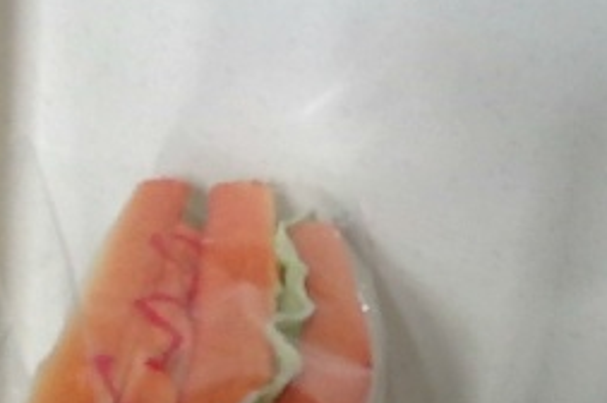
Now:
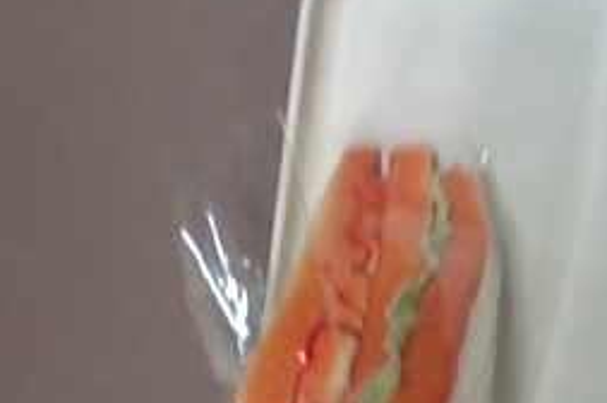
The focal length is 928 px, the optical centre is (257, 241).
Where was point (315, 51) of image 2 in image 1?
out of view
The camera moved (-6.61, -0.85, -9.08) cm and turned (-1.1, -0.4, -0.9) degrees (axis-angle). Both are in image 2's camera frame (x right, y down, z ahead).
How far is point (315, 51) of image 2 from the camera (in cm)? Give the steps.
Same point in image 1: out of view, so can't triangulate
Depth: about 27.8 cm
